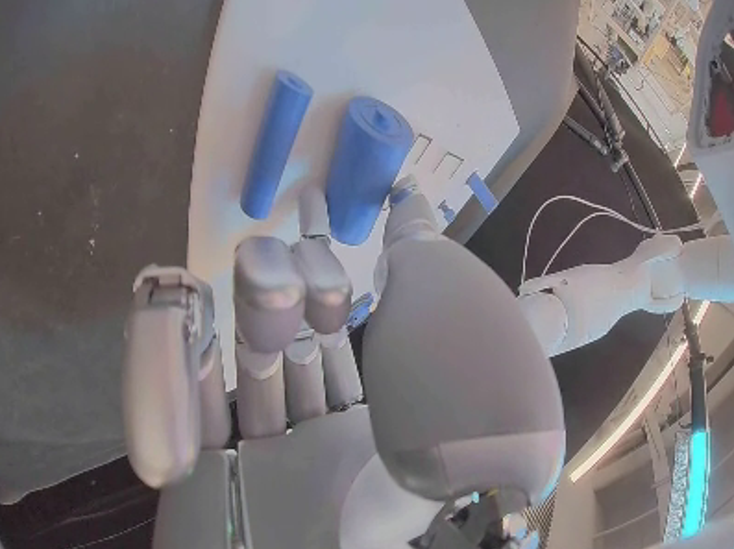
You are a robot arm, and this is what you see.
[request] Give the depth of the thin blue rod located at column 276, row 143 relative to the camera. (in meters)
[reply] roughly 0.083 m
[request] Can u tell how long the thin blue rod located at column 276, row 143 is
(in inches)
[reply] roughly 1.9 in
